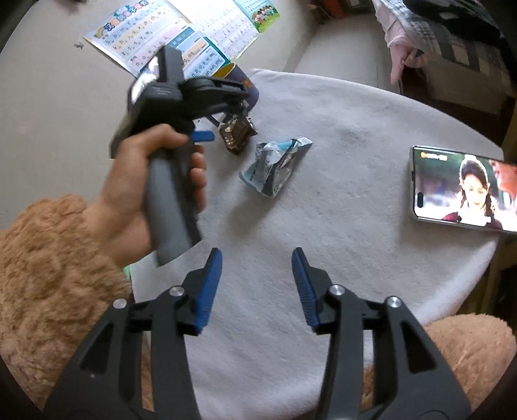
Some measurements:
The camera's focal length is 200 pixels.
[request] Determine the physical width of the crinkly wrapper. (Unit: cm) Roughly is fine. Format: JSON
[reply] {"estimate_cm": 5}
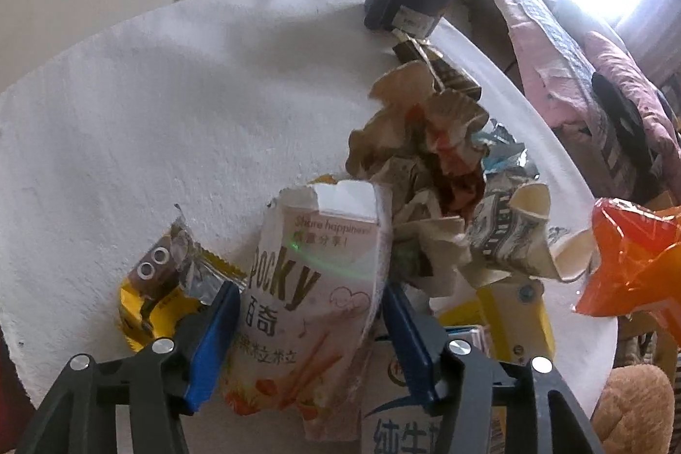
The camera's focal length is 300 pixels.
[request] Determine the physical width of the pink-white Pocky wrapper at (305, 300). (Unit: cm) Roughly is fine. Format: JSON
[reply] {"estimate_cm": 5}
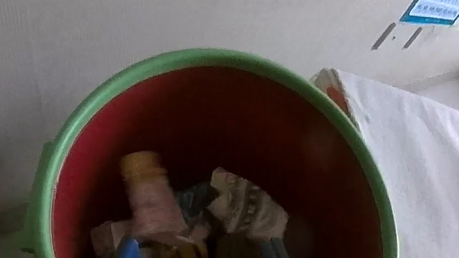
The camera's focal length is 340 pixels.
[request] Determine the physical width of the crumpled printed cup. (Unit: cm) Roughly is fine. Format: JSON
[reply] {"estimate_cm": 5}
